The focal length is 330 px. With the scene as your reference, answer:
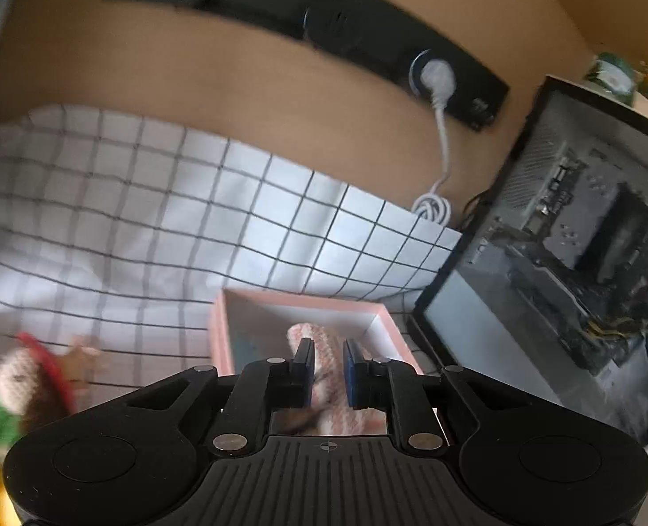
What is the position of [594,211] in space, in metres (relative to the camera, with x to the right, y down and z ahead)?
(0.287, -0.056, 0.262)

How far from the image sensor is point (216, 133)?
308 mm

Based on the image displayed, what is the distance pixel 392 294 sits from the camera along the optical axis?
1.506 feet

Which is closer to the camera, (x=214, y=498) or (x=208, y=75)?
(x=214, y=498)

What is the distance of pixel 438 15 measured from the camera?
0.945 feet

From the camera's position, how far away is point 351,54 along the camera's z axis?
0.29 metres

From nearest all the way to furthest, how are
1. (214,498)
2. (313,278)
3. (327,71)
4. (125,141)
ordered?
(214,498)
(125,141)
(327,71)
(313,278)

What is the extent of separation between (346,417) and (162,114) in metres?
0.33

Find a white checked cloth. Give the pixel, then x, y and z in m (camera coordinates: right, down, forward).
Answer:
(157,221), at (-0.168, -0.042, 0.305)

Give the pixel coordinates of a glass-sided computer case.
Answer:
(583, 256)

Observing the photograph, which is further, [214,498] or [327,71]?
[327,71]

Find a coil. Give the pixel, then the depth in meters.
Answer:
[432,206], 0.420 meters

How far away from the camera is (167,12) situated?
0.724 feet

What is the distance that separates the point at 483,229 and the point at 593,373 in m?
0.23

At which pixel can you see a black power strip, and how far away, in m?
[361,48], 0.288 m

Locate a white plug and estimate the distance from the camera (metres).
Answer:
(434, 73), 0.291 metres

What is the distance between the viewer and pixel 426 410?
71mm

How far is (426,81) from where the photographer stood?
30.0 cm

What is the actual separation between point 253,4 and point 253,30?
31 millimetres

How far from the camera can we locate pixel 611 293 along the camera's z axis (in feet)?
0.78

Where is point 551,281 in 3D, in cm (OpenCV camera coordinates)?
(25.2, 2.0, 30.6)

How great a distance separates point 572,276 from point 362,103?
0.30 m
